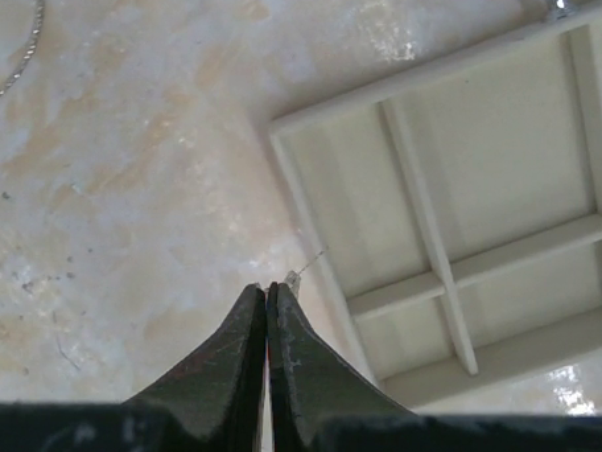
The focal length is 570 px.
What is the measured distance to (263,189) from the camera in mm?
239

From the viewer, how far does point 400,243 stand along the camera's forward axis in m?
0.245

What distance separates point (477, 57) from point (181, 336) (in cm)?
17.1

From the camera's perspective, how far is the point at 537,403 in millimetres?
277

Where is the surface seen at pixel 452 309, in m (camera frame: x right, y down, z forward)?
(0.062, 0.034, 0.238)

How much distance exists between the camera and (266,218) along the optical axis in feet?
0.798

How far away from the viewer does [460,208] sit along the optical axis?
242 mm

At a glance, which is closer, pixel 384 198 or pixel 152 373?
pixel 384 198

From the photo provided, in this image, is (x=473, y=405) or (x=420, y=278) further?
(x=473, y=405)

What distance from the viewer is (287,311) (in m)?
0.121

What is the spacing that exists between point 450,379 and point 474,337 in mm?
22

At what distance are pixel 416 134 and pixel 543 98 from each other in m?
0.052

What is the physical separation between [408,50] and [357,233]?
0.077 metres

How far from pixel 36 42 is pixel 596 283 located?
0.838 ft

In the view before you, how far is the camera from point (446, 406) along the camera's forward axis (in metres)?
0.252

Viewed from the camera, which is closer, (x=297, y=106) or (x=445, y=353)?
(x=297, y=106)

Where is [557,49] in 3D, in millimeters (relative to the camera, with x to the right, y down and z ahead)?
(101, -69, 225)

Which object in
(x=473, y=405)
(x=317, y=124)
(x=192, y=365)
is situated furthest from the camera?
(x=473, y=405)

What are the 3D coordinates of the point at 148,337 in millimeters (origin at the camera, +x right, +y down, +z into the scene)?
(-69, 51, 258)

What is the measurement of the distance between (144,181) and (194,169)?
0.022 meters

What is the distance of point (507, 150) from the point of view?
23.6cm

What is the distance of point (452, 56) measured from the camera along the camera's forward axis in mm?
223

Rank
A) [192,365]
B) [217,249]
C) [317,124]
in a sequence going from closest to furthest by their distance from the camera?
[192,365]
[317,124]
[217,249]
